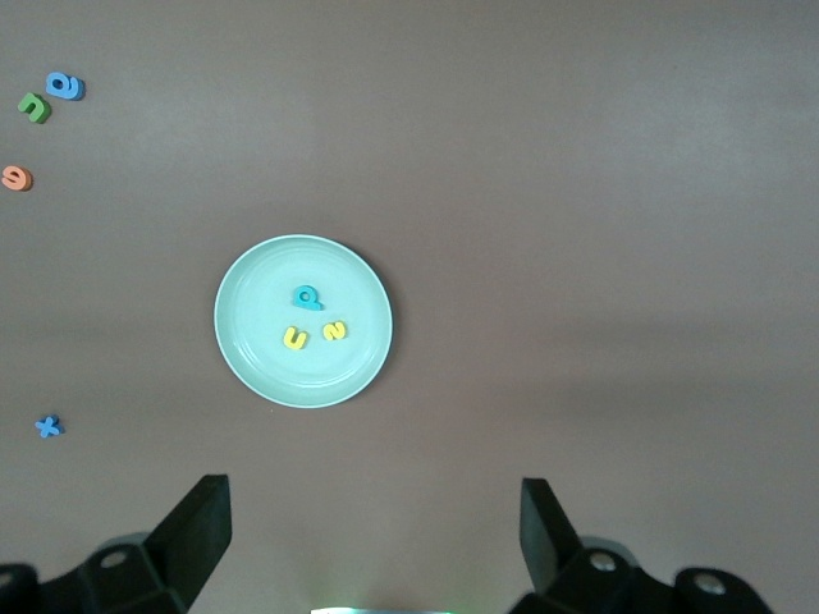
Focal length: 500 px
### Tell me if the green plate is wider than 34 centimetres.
no

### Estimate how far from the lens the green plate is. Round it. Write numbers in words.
fifty-eight centimetres

